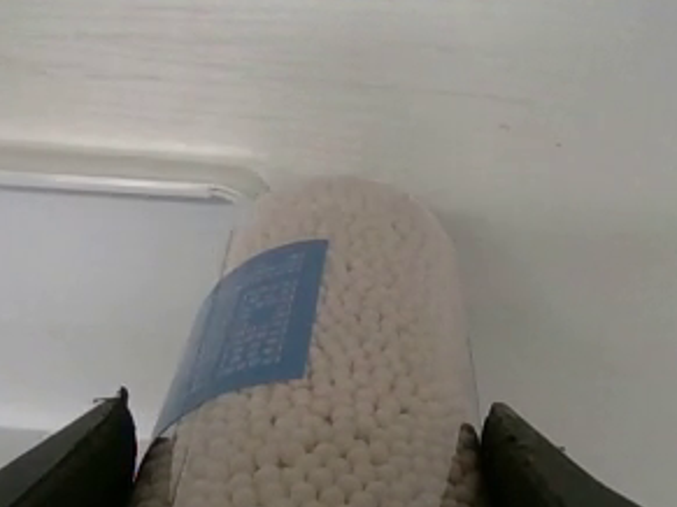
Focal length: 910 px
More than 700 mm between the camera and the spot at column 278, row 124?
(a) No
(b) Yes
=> a
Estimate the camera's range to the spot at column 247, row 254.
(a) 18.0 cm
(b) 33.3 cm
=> a
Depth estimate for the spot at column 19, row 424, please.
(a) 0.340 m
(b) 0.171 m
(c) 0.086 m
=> a
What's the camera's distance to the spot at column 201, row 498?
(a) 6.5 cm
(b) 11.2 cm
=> b
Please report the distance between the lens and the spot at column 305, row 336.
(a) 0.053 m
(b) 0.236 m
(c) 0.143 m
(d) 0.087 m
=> c
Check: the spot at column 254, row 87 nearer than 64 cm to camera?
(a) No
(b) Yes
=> b
